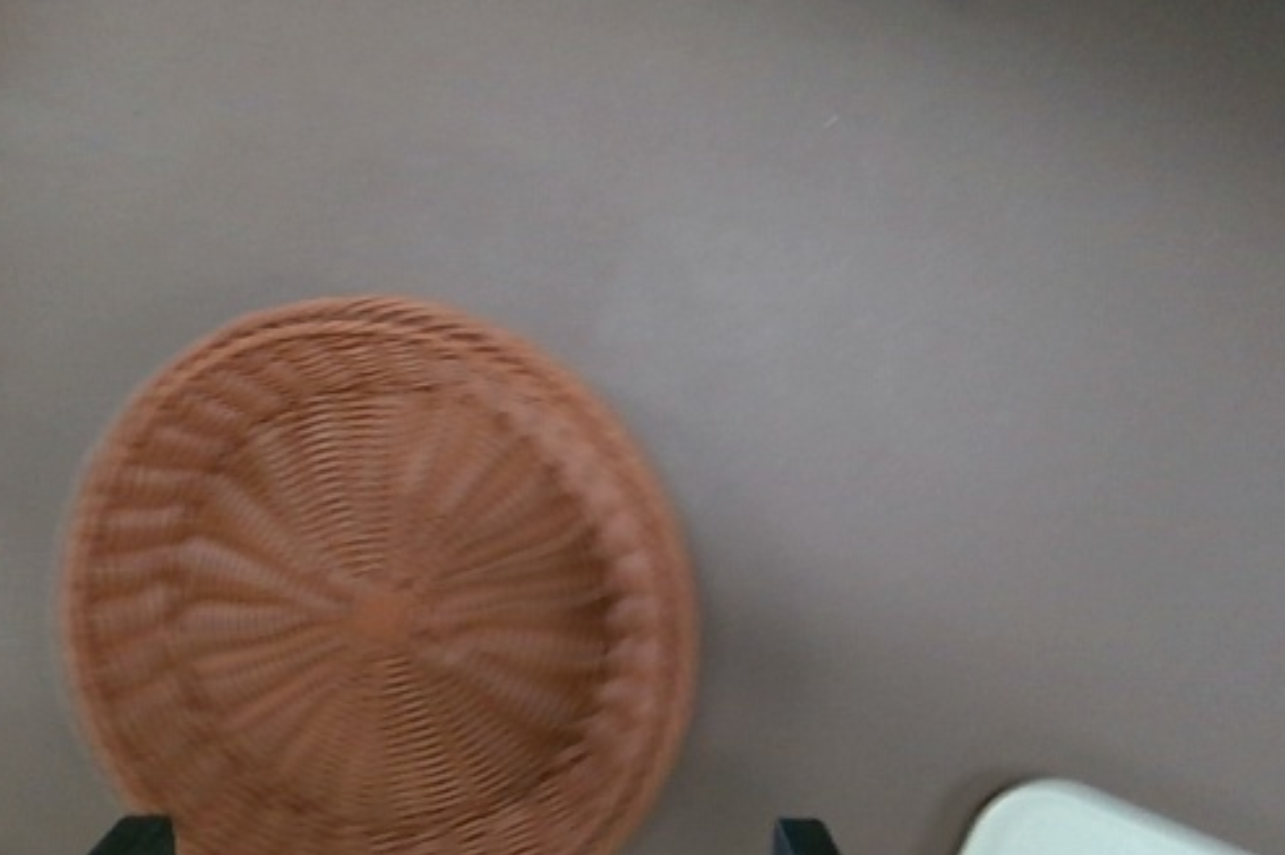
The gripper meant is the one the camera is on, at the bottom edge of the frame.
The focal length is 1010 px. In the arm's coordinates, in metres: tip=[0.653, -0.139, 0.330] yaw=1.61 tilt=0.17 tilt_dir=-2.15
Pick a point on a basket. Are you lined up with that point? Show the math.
Basket: pixel (379, 593)
Spot straight below the gripper: (618, 578)
Error right in the picture ≈ -0.117 m
Error up in the picture ≈ -0.010 m
Picture right, in the arm's axes = (cos(yaw), sin(yaw)) = (cos(1.61), sin(1.61)) = (-0.039, 0.999)
Picture up, in the arm's axes = (-sin(yaw), cos(yaw)) = (-0.999, -0.039)
Move = error right · picture right + error up · picture up = -0.117 · (-0.039, 0.999) + (-0.010) · (-0.999, -0.039) = (0.015, -0.116) m
Goal = tip + move = (0.653, -0.139) + (0.015, -0.116) = (0.668, -0.255) m
Distance to move = √(0.015² + (-0.116)²) = 0.117 m
Lined up (within 0.02 m)? 0.117 ≥ 0.02, so no
